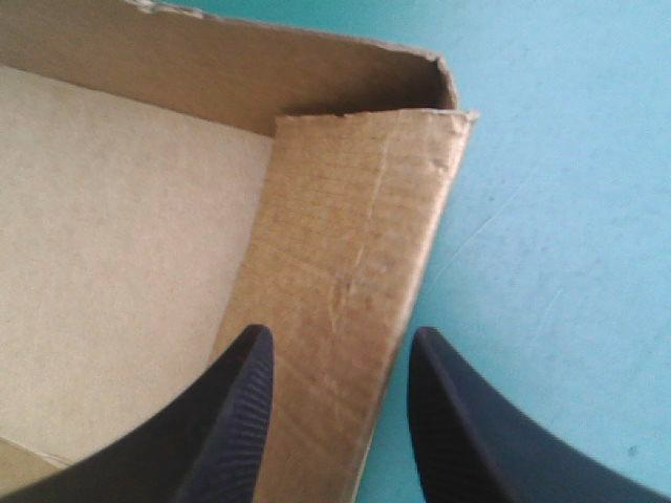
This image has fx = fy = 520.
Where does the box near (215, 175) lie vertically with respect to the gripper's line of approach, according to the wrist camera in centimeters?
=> 0.7 up
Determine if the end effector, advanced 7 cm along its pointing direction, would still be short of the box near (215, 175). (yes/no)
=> Yes.
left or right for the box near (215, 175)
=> left
